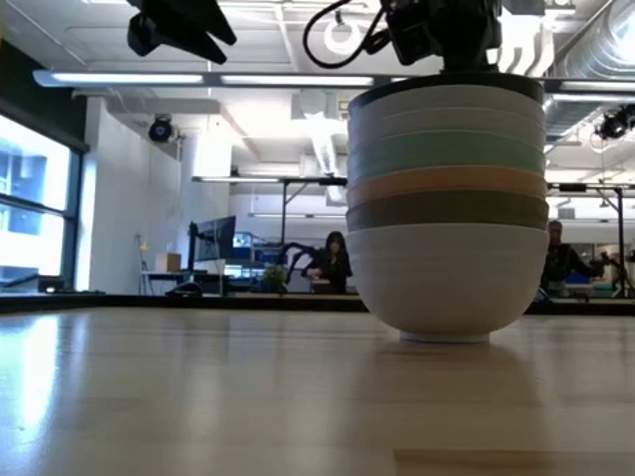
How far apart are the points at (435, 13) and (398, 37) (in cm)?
4.6
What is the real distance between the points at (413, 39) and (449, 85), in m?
0.09
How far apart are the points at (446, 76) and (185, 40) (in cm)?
27.8
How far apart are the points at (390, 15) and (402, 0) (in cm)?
1.9
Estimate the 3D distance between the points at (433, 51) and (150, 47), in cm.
32.5
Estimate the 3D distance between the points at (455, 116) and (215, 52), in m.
0.27
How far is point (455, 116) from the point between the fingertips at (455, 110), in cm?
1.1
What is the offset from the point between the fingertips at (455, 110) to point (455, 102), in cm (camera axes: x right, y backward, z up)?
-0.3, 1.3, 0.4
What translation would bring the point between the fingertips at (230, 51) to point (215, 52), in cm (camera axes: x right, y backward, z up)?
-1.9, -0.9, 0.2
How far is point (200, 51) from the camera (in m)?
0.48
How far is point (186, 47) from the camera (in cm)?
47.9
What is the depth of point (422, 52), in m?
0.49
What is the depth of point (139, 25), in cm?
48.9
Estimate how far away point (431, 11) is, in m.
0.45
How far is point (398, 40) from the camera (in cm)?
47.4
